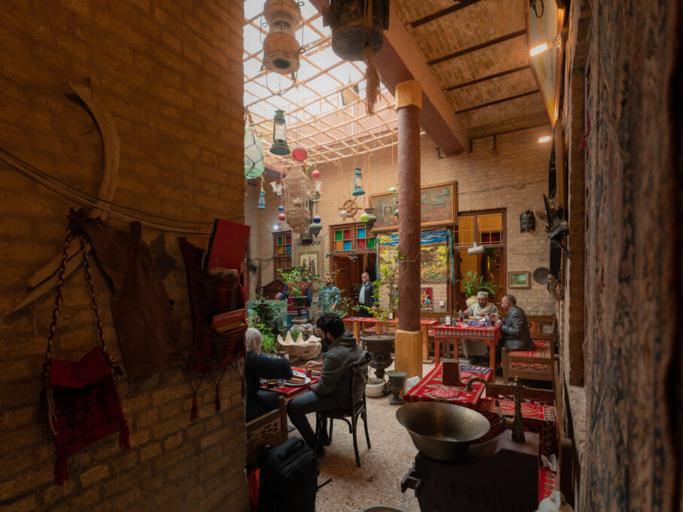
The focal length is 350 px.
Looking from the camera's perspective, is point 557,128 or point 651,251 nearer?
point 651,251

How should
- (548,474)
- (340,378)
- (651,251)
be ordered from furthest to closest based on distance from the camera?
(340,378) > (548,474) > (651,251)

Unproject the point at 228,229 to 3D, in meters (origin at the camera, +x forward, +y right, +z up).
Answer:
(2.33, -0.76, 0.18)

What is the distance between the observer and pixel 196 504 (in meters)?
2.27

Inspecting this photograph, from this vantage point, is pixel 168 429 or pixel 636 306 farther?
pixel 168 429

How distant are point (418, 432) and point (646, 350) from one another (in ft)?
7.34

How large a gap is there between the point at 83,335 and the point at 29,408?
1.17 feet

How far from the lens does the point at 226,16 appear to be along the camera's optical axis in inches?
101

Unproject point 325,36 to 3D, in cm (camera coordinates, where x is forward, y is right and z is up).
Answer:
(550, -26, 350)

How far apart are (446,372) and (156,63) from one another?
11.3 ft

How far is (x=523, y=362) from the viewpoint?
15.8 feet

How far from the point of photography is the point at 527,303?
24.6 ft

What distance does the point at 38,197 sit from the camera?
1610 mm

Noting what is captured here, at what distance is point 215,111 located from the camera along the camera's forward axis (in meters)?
2.49

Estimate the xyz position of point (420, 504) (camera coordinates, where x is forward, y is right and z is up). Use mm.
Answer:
(2235, 515, -1611)

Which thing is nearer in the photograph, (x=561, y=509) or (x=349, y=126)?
(x=561, y=509)

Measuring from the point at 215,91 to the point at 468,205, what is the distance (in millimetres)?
7025

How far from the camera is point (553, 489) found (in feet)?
6.94

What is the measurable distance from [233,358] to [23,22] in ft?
6.90

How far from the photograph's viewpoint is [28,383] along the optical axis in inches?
61.2

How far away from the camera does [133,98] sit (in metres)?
2.00

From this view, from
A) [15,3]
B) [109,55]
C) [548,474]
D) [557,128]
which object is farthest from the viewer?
[557,128]

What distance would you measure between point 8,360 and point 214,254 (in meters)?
1.10
